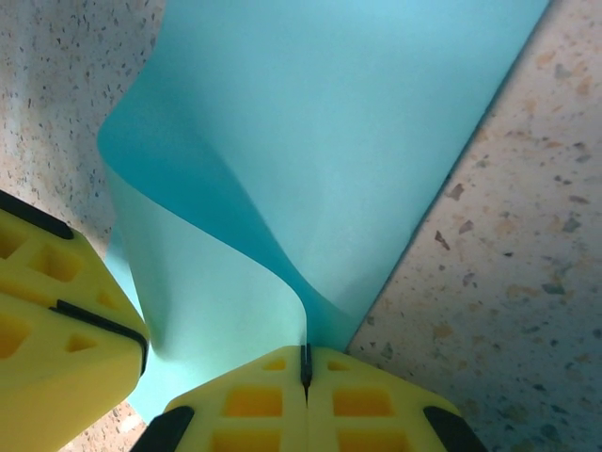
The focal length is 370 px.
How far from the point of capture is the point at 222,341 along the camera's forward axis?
4.27 inches

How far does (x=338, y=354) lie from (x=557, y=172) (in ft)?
0.184

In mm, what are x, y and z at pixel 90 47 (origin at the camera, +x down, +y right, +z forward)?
(-65, -76, 130)

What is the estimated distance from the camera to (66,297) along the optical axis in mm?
82

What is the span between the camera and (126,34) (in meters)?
0.119

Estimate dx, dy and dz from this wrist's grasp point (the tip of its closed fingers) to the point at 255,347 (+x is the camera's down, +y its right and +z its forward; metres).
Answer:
(-0.002, -0.015, 0.010)

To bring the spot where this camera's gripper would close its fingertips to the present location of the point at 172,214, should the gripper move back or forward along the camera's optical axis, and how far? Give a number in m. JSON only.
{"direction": "forward", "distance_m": 0.021}

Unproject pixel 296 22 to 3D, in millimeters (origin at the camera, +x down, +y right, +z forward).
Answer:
(-49, -1, 86)

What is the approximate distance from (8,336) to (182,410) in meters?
0.040

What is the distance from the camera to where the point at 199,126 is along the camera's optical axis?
0.346ft

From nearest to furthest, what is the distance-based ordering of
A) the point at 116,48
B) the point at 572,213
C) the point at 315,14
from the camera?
the point at 572,213 < the point at 315,14 < the point at 116,48

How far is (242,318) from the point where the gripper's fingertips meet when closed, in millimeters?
23

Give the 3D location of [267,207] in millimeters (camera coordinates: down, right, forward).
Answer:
(-6, -9, 96)

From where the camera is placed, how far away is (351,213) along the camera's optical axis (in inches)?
3.34

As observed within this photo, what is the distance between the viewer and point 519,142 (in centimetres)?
6.6

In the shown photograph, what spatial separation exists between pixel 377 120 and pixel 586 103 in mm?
36

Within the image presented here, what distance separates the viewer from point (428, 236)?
0.251ft

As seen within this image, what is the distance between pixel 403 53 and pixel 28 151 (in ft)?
0.558

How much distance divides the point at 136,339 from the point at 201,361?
3.3cm

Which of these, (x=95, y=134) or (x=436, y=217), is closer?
(x=436, y=217)

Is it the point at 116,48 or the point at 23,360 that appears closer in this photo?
the point at 23,360

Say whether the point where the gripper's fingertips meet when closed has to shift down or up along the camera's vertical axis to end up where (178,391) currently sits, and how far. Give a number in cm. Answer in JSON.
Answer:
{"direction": "down", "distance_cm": 2.0}

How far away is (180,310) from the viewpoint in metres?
0.115

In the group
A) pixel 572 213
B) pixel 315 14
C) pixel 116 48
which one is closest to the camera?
pixel 572 213

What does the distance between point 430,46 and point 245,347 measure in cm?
8.7

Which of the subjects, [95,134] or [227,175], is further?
[95,134]

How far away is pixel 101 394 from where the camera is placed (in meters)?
0.080
